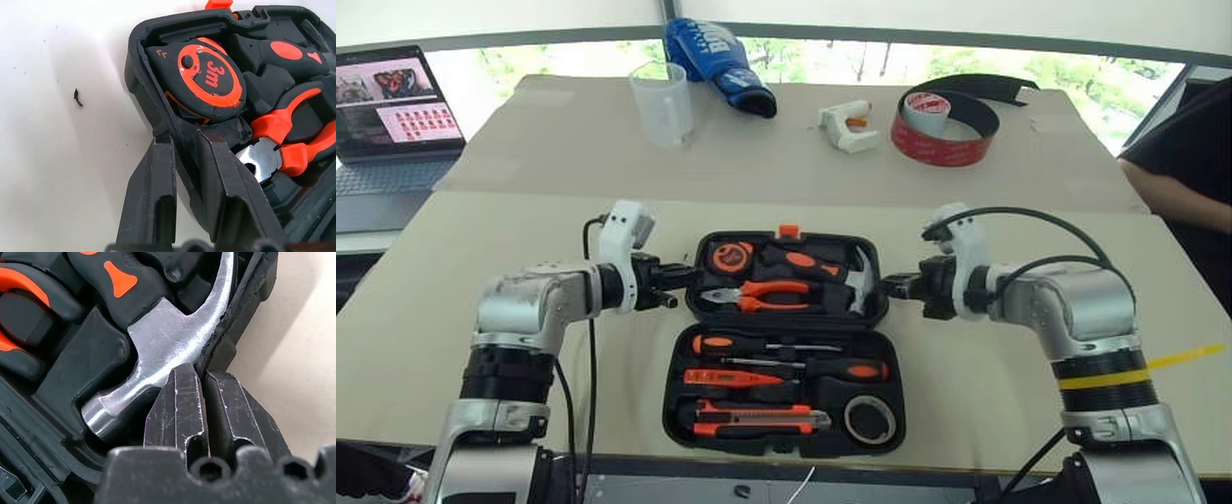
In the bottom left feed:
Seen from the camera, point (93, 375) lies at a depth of 0.129 m.
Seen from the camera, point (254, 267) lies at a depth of 0.107 m.
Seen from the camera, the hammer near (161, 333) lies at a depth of 0.121 m.
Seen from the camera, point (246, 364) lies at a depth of 0.125 m.
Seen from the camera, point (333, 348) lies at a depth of 0.114 m.
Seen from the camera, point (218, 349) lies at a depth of 0.103 m.
